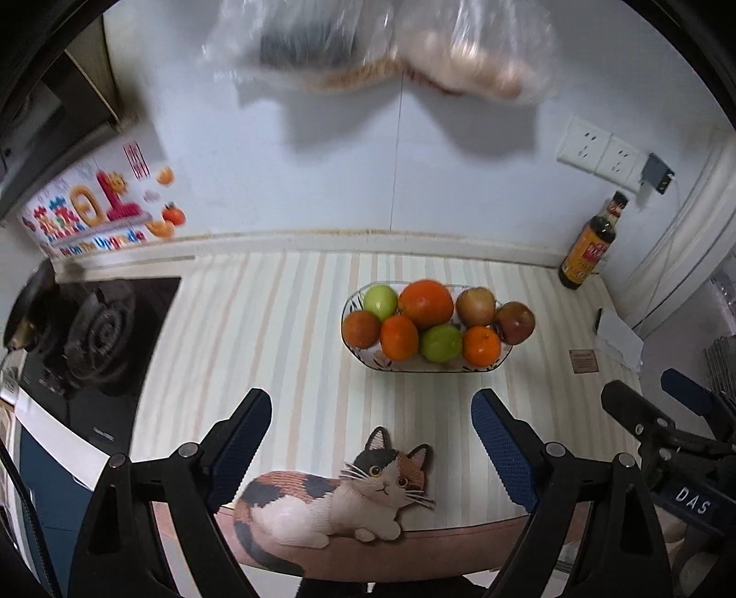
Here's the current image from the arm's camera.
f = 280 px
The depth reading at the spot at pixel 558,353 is 41.4 centimetres.
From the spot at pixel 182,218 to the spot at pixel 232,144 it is 21.2 centimetres.
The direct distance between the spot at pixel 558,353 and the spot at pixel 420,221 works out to 34.1 centimetres.
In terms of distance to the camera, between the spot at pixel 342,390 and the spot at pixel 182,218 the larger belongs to the spot at pixel 182,218.
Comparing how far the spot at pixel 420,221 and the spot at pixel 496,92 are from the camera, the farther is the spot at pixel 420,221.
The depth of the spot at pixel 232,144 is 33.4 centimetres.
